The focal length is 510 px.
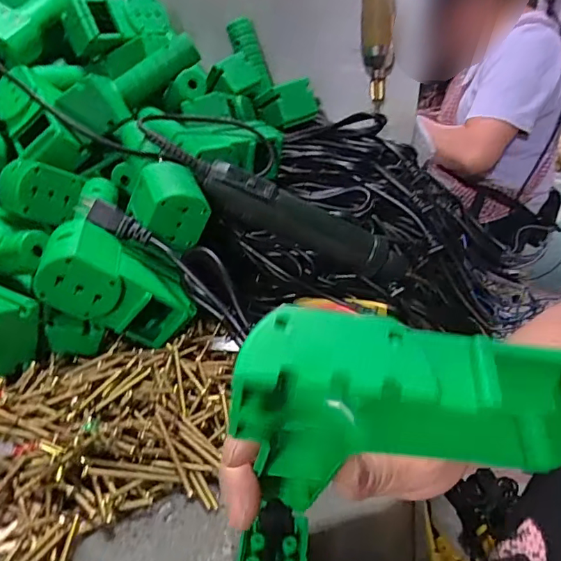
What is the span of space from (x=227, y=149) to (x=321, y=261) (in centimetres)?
14.3

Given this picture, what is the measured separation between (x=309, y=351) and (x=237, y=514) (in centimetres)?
9.6

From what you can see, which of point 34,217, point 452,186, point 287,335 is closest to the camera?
point 287,335

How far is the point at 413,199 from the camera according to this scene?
21.42 inches

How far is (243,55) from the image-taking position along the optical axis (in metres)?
0.66

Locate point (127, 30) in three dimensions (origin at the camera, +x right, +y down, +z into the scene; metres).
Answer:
(-0.182, -0.298, 0.605)

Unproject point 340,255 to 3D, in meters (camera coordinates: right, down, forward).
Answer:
(0.059, -0.024, 0.498)

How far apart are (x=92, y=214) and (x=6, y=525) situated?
220 mm

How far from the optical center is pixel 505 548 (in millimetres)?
251

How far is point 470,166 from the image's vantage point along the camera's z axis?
3.854ft

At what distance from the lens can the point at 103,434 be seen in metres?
0.30

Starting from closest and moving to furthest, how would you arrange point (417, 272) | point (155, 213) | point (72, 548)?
point (72, 548), point (155, 213), point (417, 272)

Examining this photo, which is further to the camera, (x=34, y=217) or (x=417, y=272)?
(x=417, y=272)

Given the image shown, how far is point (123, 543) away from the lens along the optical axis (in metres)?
0.28

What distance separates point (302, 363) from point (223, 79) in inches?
22.24

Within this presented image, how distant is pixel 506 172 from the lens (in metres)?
1.21

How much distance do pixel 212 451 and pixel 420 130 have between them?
0.59m

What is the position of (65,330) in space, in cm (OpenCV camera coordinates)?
(-16.1, 3.8, 38.1)

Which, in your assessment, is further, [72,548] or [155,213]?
[155,213]

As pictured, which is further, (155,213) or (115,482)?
(155,213)

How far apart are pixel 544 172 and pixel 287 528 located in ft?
4.09

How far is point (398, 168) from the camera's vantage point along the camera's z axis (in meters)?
0.56

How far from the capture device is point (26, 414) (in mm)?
314
